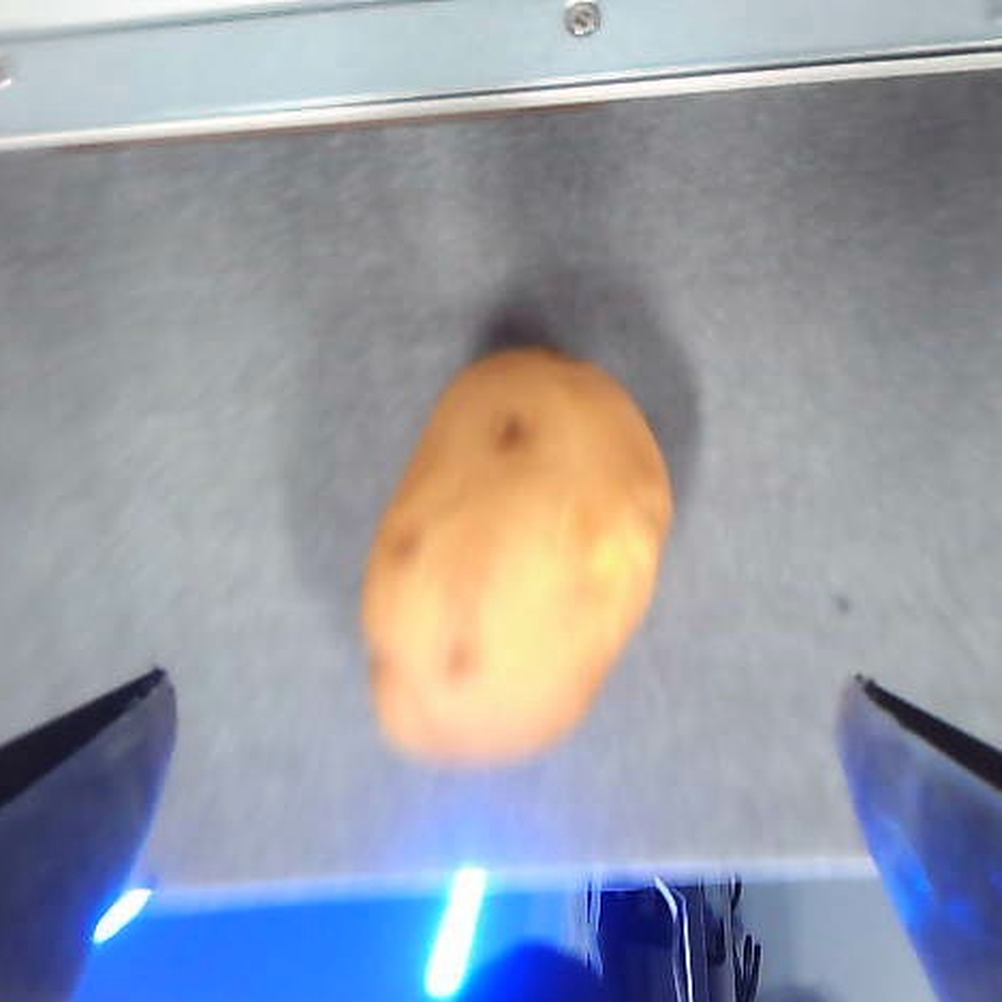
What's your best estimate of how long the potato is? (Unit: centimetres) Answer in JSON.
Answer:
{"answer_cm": 9.3}
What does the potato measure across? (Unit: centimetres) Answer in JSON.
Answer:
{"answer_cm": 6.0}
